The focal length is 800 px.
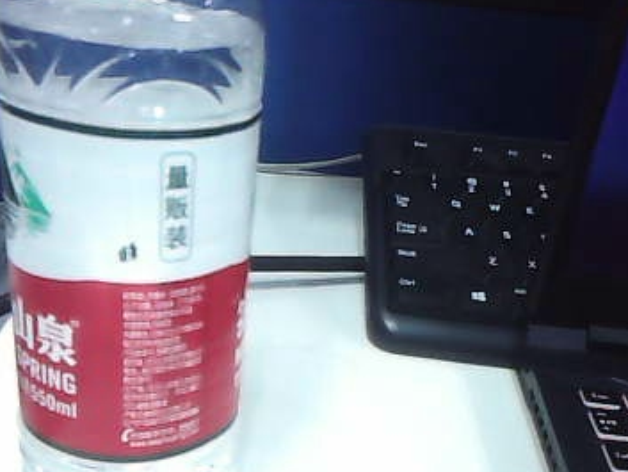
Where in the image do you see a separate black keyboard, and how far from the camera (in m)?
(470,239), 0.384 m

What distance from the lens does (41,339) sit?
20.3 cm

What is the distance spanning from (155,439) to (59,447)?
26mm

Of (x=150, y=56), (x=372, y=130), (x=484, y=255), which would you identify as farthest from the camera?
(x=372, y=130)

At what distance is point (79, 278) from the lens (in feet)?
0.63

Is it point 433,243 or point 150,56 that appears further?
point 433,243

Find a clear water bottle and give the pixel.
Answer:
[127,221]

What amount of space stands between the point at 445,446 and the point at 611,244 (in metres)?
0.10

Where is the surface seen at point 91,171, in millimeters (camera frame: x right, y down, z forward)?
(-49, -14, 183)

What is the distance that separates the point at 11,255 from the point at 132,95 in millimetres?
55

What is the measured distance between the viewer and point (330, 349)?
351 millimetres

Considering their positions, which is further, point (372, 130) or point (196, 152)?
point (372, 130)

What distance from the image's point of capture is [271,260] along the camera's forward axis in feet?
1.32

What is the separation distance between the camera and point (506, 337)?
0.34 m

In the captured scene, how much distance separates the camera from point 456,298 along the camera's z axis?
14.00 inches

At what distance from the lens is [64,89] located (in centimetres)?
17.7

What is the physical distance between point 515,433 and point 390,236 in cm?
11.6

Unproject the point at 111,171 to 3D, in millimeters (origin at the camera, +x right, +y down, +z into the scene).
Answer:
(-45, -14, 183)

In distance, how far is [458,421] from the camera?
310mm
